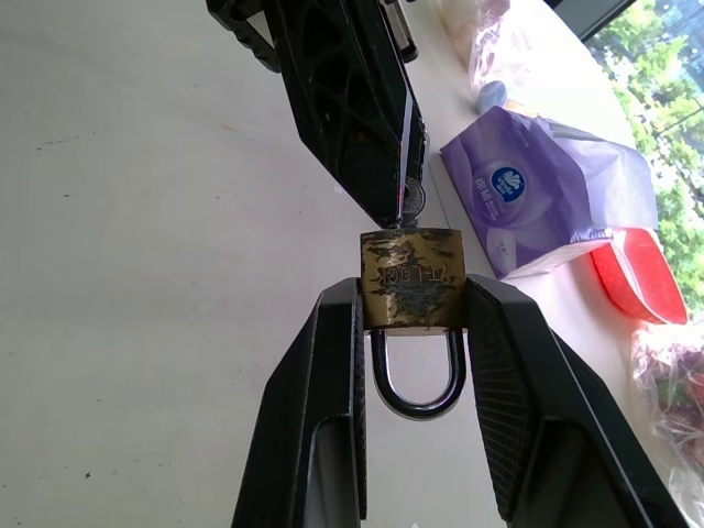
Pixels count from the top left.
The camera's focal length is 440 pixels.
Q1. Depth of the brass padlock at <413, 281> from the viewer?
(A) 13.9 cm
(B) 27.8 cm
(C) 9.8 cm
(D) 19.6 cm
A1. (C)

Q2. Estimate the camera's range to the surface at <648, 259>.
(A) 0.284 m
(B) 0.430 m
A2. (B)

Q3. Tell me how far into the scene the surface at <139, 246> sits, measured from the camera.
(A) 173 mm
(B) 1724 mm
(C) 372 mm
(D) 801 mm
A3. (A)

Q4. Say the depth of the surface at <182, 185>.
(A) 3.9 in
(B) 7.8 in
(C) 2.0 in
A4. (B)

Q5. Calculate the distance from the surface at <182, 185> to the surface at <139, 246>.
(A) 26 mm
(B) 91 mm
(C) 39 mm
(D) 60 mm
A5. (C)

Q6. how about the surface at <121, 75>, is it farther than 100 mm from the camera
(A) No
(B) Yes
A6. (B)

